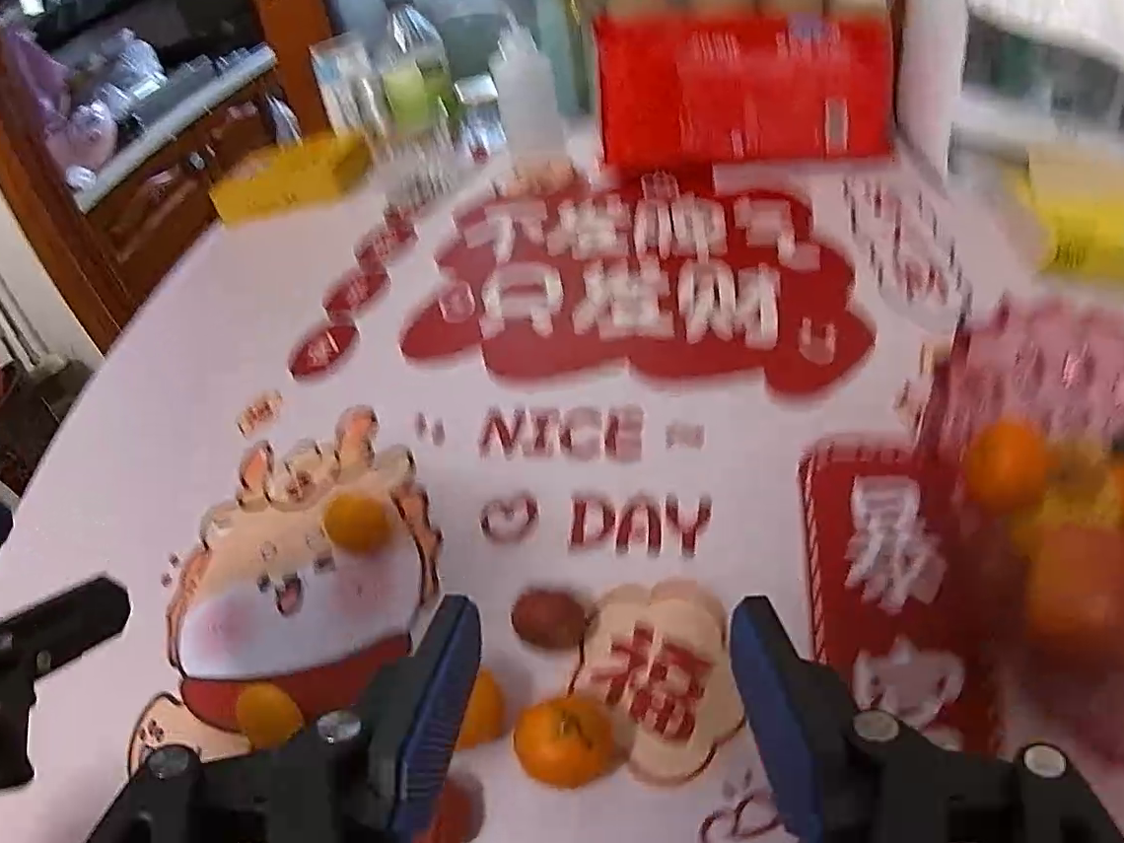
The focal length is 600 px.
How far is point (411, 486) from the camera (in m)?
0.321
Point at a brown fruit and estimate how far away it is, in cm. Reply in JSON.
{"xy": [546, 619], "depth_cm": 24.3}
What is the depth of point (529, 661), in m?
0.256
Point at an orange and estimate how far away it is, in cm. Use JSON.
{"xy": [564, 740], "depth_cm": 20.2}
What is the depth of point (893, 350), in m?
0.351
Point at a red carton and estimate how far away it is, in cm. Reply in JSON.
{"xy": [741, 90], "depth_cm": 43.8}
